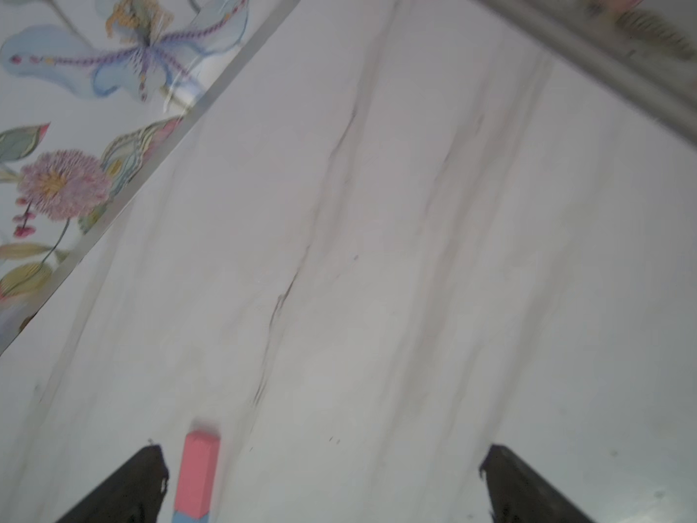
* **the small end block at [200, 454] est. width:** 3 centimetres
